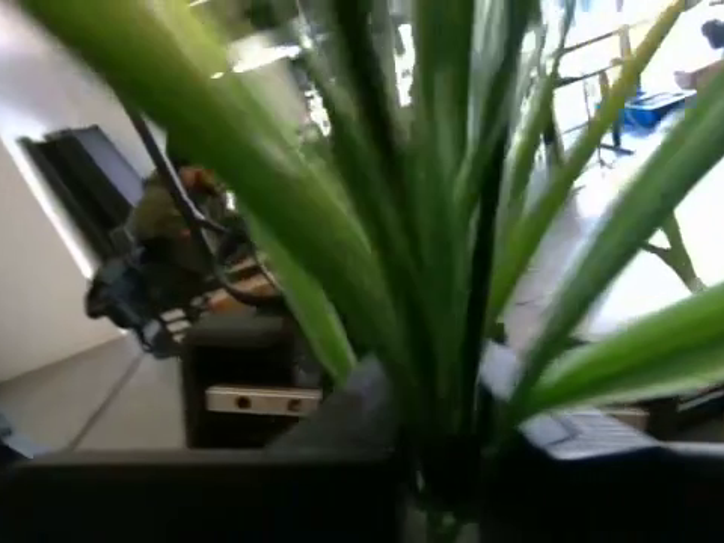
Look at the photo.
Depth reading at the spot at (104, 207)? Answer in a sentence.
The picture puts the spot at (104, 207) at a depth of 3.93 m.

Depth reading at the spot at (29, 138)? Answer in a sentence.
The picture puts the spot at (29, 138) at a depth of 4.00 m.

Depth reading at the spot at (705, 409)? Answer in a sentence.
The picture puts the spot at (705, 409) at a depth of 0.51 m.

Depth reading at the spot at (148, 424)? Answer in a sentence.
The picture puts the spot at (148, 424) at a depth of 2.65 m.

Depth reading at the spot at (92, 411)? Answer in a sentence.
The picture puts the spot at (92, 411) at a depth of 3.06 m.

